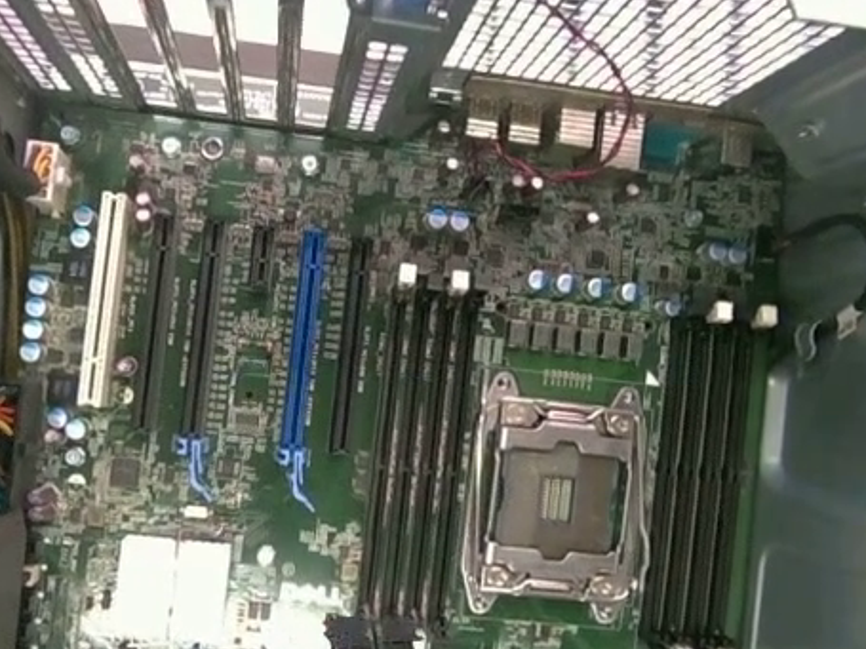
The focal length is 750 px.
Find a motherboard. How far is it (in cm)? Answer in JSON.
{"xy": [349, 377], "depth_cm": 31.3}
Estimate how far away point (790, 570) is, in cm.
30.7
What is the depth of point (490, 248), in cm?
32.2
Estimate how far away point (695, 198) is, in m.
0.330
